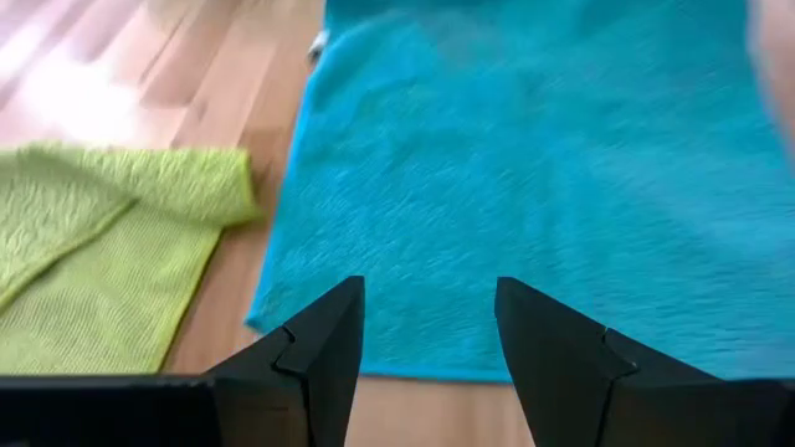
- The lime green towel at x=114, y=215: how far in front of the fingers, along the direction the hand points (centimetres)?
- 11.4 cm
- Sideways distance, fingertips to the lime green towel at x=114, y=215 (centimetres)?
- 17.0 cm left
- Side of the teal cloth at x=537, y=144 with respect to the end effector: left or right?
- right
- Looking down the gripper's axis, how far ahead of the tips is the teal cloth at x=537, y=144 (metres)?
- 0.148 m
